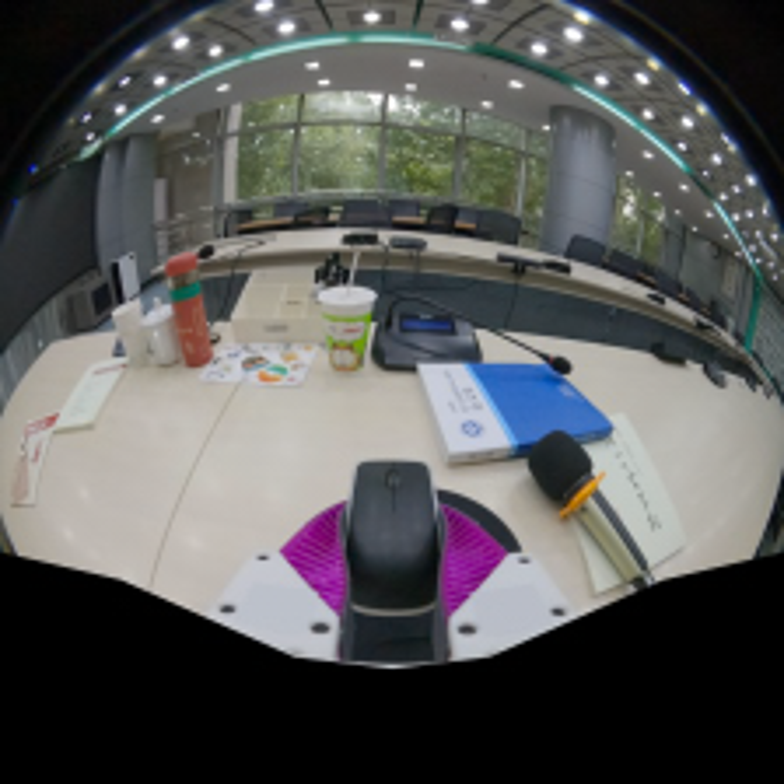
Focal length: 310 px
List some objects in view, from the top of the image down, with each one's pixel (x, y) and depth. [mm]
- red bottle: [183, 271], 411 mm
- green and white cup: [348, 309], 443 mm
- beige box: [267, 309], 592 mm
- white mug: [159, 323], 447 mm
- sticker sheet: [271, 365], 531 mm
- blue and white book: [481, 411], 425 mm
- microphone with black foam: [558, 463], 303 mm
- black round pad: [558, 463], 303 mm
- black round pad: [456, 502], 325 mm

